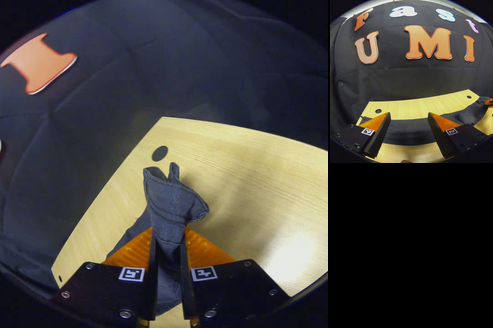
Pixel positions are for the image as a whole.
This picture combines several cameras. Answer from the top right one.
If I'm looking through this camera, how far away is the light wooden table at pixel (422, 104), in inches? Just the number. 23.5
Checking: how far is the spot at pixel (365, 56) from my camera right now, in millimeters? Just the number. 478
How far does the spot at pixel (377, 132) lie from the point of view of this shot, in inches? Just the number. 2.7
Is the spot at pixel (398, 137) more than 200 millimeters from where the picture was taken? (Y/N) Y
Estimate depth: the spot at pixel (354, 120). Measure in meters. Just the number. 0.514
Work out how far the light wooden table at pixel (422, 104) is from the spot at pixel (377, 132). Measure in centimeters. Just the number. 57.0
